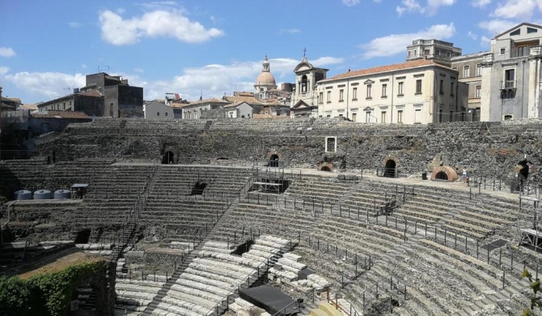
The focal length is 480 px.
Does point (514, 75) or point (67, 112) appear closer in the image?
point (514, 75)

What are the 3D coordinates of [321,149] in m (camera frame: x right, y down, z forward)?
(3.50, -0.59, 33.00)

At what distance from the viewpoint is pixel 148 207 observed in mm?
27562

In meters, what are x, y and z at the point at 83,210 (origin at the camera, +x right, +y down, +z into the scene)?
(-10.75, 3.00, 27.41)

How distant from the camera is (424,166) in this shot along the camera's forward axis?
2780 centimetres

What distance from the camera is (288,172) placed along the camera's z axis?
29469mm

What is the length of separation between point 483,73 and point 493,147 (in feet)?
29.6

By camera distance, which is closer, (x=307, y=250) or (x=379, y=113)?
(x=307, y=250)

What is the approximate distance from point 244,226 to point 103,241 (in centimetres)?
789

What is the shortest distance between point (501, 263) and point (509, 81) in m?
20.5

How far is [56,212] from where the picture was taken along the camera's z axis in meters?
27.3

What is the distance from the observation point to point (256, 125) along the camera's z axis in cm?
3738

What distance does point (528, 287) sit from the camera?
12102mm

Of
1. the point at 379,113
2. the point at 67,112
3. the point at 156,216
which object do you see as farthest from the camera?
the point at 67,112

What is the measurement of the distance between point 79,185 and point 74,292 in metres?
12.6

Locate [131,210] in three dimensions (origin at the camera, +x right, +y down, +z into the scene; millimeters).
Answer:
(-7989, 2987, 27328)

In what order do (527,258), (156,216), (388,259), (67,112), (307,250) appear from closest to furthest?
(527,258)
(388,259)
(307,250)
(156,216)
(67,112)

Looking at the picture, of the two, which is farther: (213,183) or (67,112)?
(67,112)

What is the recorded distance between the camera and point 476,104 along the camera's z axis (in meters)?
39.1

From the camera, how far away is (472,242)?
16156mm

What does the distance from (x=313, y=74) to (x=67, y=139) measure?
24.1 m

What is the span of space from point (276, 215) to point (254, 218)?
1.22 meters

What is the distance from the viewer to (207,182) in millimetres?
30156
